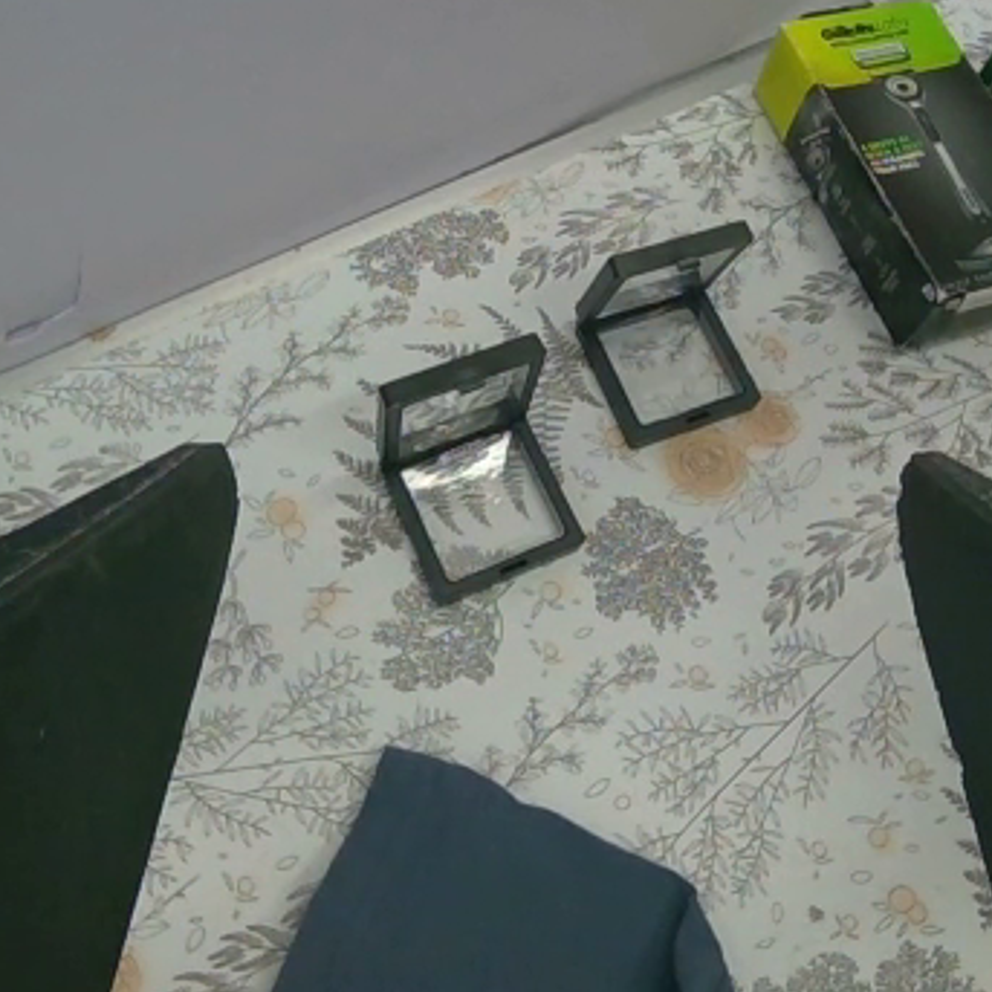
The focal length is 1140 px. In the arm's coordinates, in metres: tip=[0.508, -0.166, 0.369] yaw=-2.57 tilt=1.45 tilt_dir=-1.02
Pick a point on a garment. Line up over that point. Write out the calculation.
Garment: pixel (464, 906)
Where the gripper would land: (437, 838)
Offset right in the picture ≈ 0.011 m
Offset up in the picture ≈ -0.020 m
Picture right, in the arm's axes = (cos(yaw), sin(yaw)) = (cos(-2.57), sin(-2.57)) = (-0.841, -0.541)
Picture up, in the arm's axes = (-sin(yaw), cos(yaw)) = (0.541, -0.841)
Move = offset right × picture right + offset up × picture up = 0.011 × (-0.841, -0.541) + (-0.020) × (0.541, -0.841) = (-0.020, 0.011) m
New position = tip + move = (0.508, -0.166) + (-0.020, 0.011) = (0.488, -0.155) m
Distance to move = √((-0.020)² + 0.011²) = 0.023 m
Lined up before moving (within 0.02 m)? 0.023 ≥ 0.02, so no
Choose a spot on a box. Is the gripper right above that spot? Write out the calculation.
Box: pixel (958, 241)
Where the gripper would land: (437, 838)
Offset right in the picture ≈ 0.202 m
Offset up in the picture ≈ 0.233 m
Picture right, in the arm's axes = (cos(yaw), sin(yaw)) = (cos(-2.57), sin(-2.57)) = (-0.841, -0.541)
Picture up, in the arm's axes = (-sin(yaw), cos(yaw)) = (0.541, -0.841)
Move = offset right × picture right + offset up × picture up = 0.202 × (-0.841, -0.541) + 0.233 × (0.541, -0.841) = (-0.044, -0.305) m
New position = tip + move = (0.508, -0.166) + (-0.044, -0.305) = (0.464, -0.471) m
Distance to move = √((-0.044)² + (-0.305)²) = 0.308 m
Lined up (within 0.02 m)? 0.308 ≥ 0.02, so no
